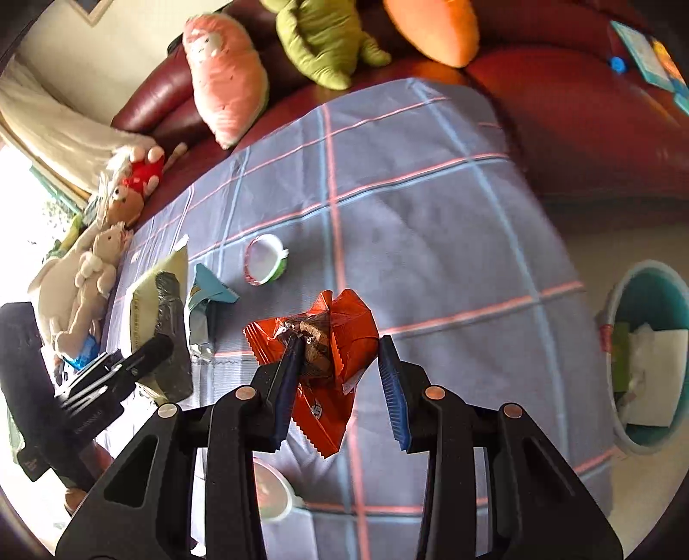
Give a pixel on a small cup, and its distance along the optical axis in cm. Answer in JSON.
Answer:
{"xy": [265, 261], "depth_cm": 29.3}

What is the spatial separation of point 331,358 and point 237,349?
193 millimetres

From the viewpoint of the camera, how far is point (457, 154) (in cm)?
25.3

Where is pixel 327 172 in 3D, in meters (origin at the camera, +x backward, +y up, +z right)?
(-0.330, 0.139, -0.017)

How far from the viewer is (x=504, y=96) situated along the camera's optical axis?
1.187 ft

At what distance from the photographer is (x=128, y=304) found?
151 millimetres

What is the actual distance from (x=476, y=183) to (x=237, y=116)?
0.743 m

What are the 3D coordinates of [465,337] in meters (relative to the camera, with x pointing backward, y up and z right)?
(-0.182, -0.046, 0.095)

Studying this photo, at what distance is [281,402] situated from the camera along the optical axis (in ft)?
0.248

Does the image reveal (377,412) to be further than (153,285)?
Yes

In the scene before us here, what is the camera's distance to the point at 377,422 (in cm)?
18.2

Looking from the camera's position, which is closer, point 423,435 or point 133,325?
point 423,435

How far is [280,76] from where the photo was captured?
25.99 inches

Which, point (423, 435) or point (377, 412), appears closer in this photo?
point (423, 435)

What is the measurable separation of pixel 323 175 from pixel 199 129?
0.933 metres

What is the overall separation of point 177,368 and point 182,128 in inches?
45.93

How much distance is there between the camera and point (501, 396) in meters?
0.151

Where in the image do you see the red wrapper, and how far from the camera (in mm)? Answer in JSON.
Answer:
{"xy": [327, 345], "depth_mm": 115}

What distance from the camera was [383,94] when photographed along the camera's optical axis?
0.367 m
